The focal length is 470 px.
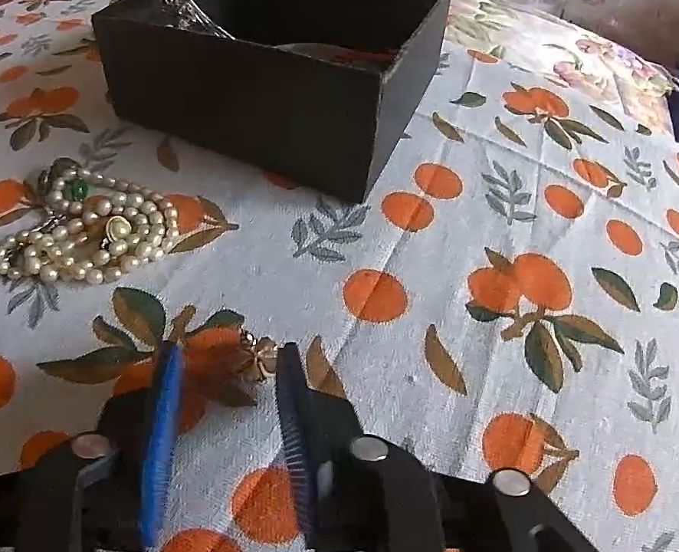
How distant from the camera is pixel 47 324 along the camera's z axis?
13.2cm

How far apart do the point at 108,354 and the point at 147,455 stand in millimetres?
67

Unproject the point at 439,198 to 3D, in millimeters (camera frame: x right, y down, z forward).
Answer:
(41, -31, 188)

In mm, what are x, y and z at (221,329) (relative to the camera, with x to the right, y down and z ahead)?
(-36, 17, 142)

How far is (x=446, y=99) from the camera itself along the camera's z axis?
234 mm

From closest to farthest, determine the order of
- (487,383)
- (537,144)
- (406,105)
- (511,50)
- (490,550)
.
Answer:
(490,550)
(487,383)
(406,105)
(537,144)
(511,50)

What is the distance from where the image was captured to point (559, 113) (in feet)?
0.80

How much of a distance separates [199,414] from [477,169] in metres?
0.15

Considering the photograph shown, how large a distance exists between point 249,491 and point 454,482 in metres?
0.06

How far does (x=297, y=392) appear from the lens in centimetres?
10.0

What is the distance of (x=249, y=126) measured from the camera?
170 mm

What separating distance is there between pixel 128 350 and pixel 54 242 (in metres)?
0.05

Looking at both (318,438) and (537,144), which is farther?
(537,144)

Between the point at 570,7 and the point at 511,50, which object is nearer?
the point at 511,50

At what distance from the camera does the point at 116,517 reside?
62 mm

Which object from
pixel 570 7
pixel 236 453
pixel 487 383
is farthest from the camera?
pixel 570 7

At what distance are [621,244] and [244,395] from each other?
0.17 meters

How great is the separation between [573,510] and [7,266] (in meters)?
0.21

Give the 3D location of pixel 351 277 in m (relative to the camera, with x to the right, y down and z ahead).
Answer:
(0.004, 0.001, 0.160)

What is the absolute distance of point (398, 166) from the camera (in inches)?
7.73

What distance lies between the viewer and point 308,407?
94 millimetres

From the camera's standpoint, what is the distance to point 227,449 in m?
0.12

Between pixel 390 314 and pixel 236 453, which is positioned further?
pixel 390 314
